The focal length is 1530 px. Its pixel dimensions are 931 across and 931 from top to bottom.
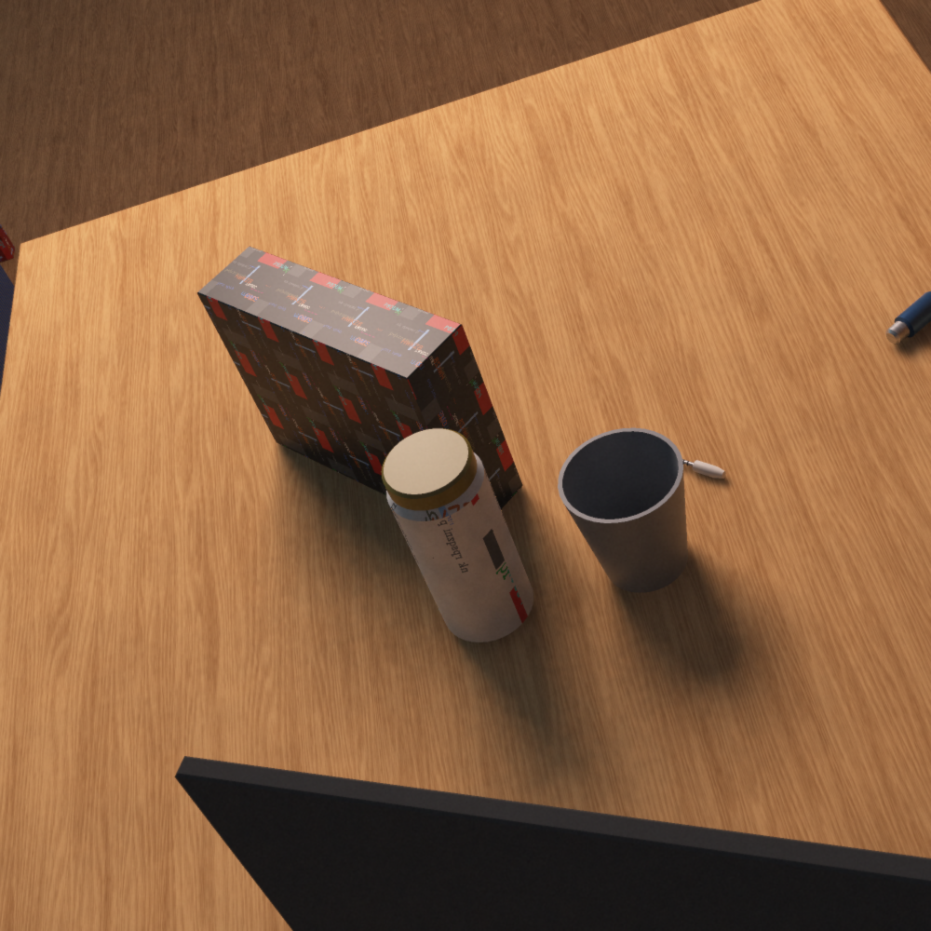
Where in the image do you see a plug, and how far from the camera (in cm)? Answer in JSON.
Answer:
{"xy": [706, 468], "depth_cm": 106.6}

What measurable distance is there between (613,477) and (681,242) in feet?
1.016

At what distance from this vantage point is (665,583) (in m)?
1.012

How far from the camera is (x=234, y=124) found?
3417 mm

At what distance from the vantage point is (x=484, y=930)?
51.7 centimetres

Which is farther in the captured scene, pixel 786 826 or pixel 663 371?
pixel 663 371

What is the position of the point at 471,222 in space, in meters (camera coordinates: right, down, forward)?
(0.005, -0.216, 1.355)

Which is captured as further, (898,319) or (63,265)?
(63,265)

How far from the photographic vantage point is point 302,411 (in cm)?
114.1

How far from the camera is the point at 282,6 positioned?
3.741m

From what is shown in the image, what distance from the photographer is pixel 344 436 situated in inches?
44.06

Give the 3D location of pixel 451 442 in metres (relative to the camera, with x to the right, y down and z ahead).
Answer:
(-0.009, -0.014, 0.945)

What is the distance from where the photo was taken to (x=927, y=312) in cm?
110.0

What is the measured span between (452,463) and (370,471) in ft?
0.699

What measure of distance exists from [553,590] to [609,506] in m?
0.069

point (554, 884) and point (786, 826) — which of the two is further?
point (786, 826)

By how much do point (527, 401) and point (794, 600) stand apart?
28.9cm

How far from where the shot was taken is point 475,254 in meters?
1.321
